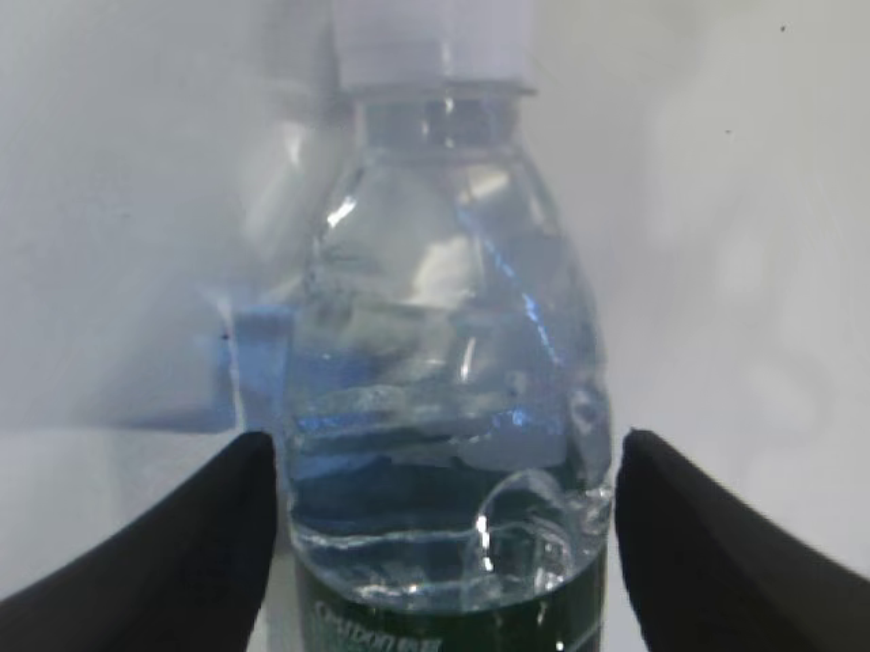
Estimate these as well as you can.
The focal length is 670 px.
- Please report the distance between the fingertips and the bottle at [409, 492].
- Something like 1.7 cm.
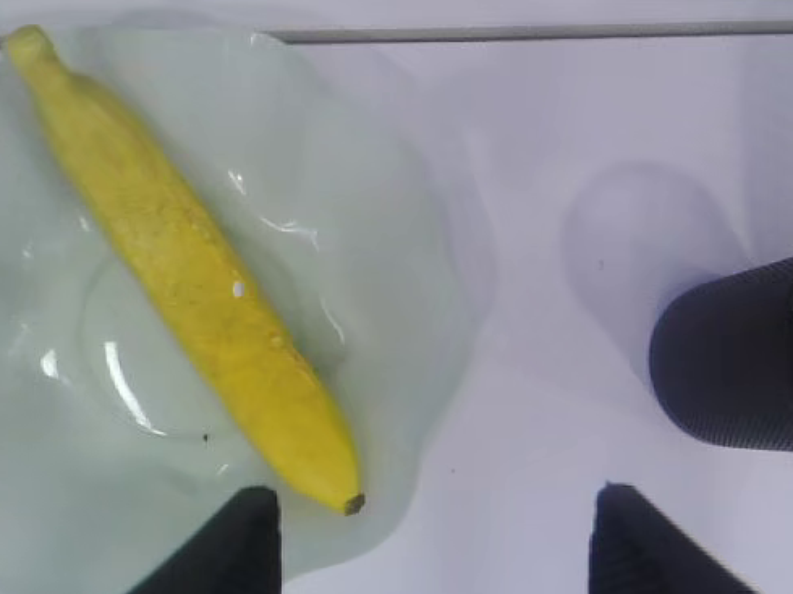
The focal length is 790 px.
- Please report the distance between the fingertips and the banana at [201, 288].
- Something like 21.5 cm.
